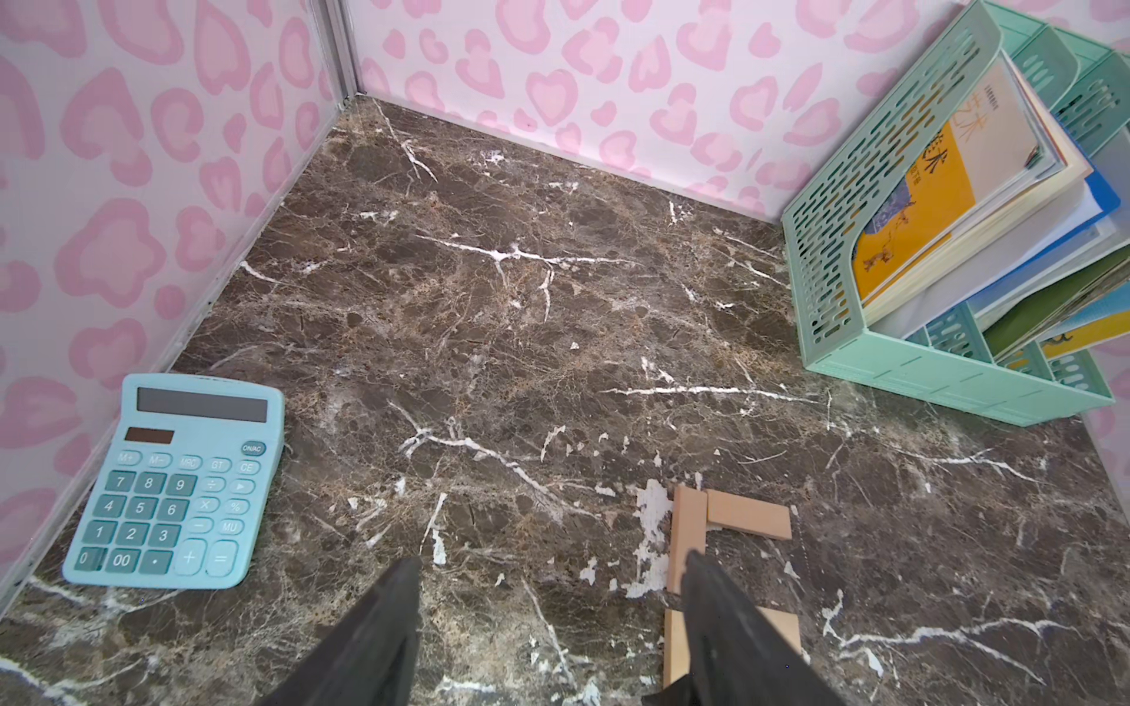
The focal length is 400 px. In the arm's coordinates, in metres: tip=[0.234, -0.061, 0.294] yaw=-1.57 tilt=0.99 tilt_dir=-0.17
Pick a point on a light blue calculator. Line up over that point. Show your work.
Light blue calculator: at (174, 484)
Going straight down, the gripper lands at: (470, 582)
Error right in the image ≈ -0.229 m
Error up in the image ≈ 0.060 m
Image right, in the arm's axes = (cos(yaw), sin(yaw)) = (cos(-1.57), sin(-1.57)) = (0.001, -1.000)
Image up, in the arm's axes = (-sin(yaw), cos(yaw)) = (1.000, 0.001)
Move = error right · image right + error up · image up = -0.229 · (0.001, -1.000) + 0.060 · (1.000, 0.001) = (0.060, 0.229) m
New position = tip + move = (0.234, -0.061) + (0.060, 0.229) = (0.294, 0.168) m
Length of the move = √(0.060² + 0.229²) = 0.237 m
Already lined up (within 0.02 m)? 0.237 ≥ 0.02, so no
